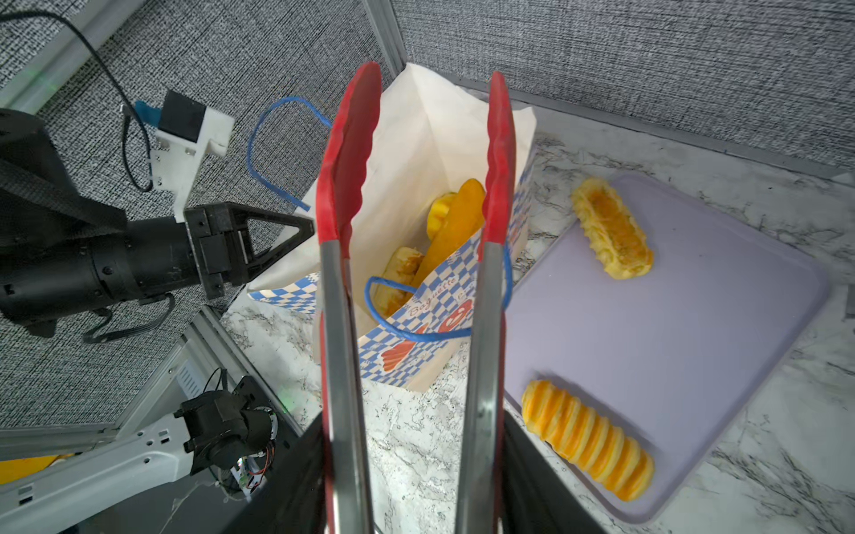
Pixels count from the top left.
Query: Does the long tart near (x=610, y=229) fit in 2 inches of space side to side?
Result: no
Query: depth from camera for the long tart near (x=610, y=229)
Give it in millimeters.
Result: approx. 415 millimeters
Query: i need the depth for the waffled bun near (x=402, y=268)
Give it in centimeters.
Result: approx. 40.7 centimeters
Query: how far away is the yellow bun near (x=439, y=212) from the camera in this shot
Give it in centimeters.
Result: approx. 43.9 centimeters
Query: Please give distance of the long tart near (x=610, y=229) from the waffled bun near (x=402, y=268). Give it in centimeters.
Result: approx. 29.3 centimeters
